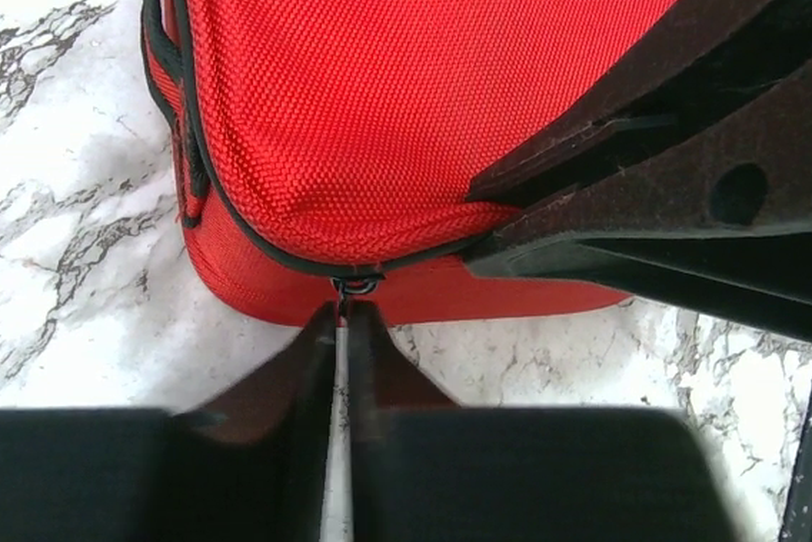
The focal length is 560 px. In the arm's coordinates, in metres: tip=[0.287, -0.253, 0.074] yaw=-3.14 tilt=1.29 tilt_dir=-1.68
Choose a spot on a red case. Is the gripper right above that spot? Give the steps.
Red case: pixel (359, 49)
Where the gripper would land: (345, 313)
Offset right in the picture: about -0.007 m, ignoring height (the point only appears right of the landing spot because of the viewpoint)
Offset up in the picture: about 0.062 m
Picture right, in the arm's axes = (cos(yaw), sin(yaw)) = (cos(-3.14), sin(-3.14)) = (-1.000, -0.002)
Picture up, in the arm's axes = (-sin(yaw), cos(yaw)) = (0.002, -1.000)
Move = offset right * picture right + offset up * picture up = -0.007 * (-1.000, -0.002) + 0.062 * (0.002, -1.000) = (0.007, -0.062) m
New position = tip + move = (0.287, -0.253) + (0.007, -0.062) = (0.294, -0.315) m
Length of the move = sqrt(0.007^2 + (-0.062)^2) = 0.062 m
Lined up (within 0.02 m)? 0.062 >= 0.02, so no
